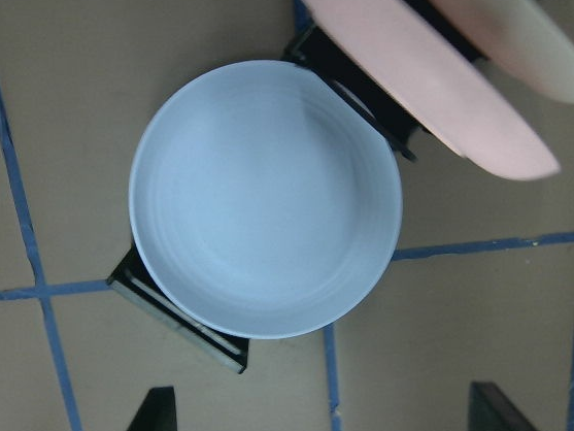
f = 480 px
greater camera distance (the spot at pixel (62,4), the spot at pixel (548,403))	The spot at pixel (548,403).
camera range to the spot at pixel (40,364)	0.424 metres.
the spot at pixel (271,289) or the spot at pixel (467,393) in front	The spot at pixel (271,289).
